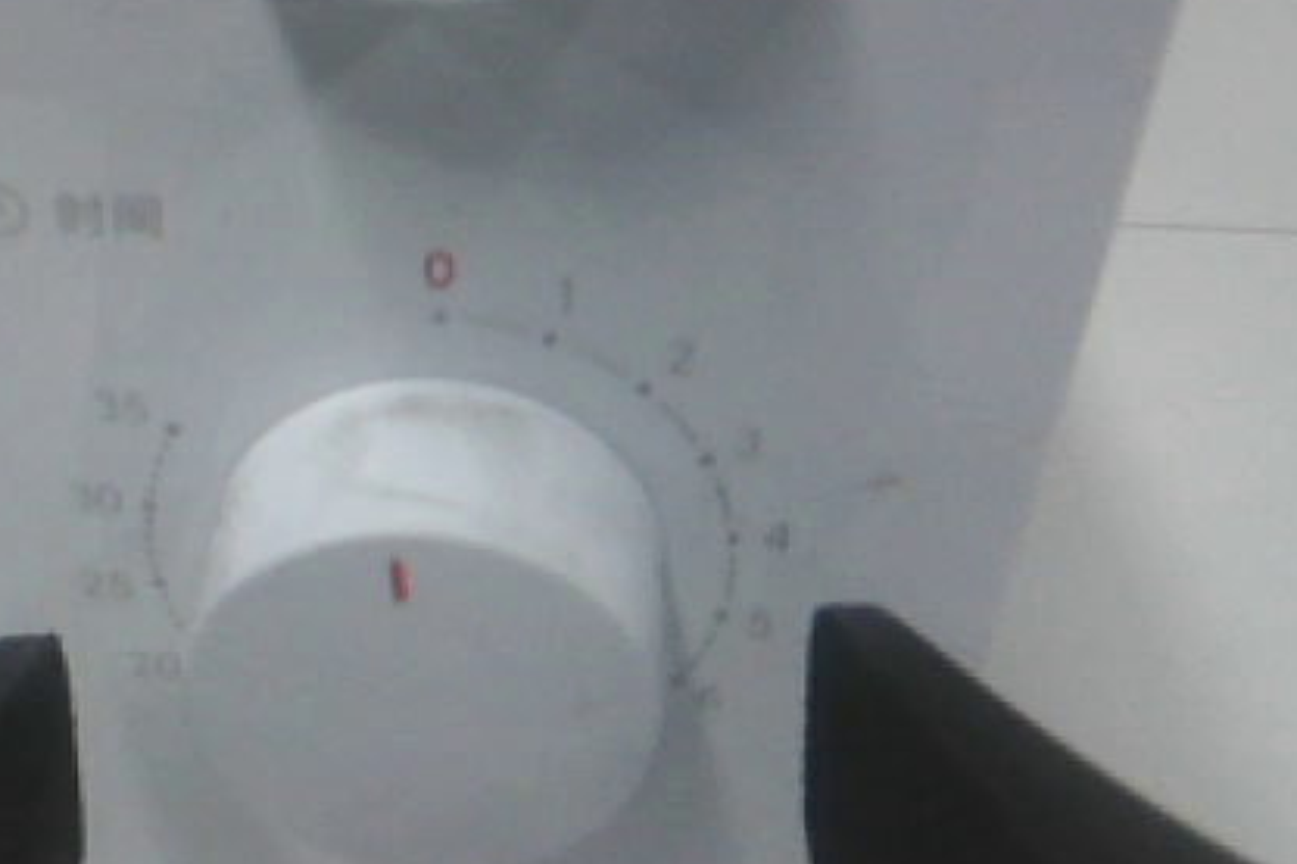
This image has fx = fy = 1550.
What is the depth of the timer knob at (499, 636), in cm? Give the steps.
Actual size ≈ 3.3 cm
Opposite edges: (202, 587), (667, 665)
Size in pixels = √((667 - 202)² + (665 - 587)²) = 471 px
Distance = focal length · actual size / size in pixels = 1550 · 3.3 / 471 = 10.9 cm
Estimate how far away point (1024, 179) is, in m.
0.105
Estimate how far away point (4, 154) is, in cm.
10.9
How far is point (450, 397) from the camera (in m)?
0.115
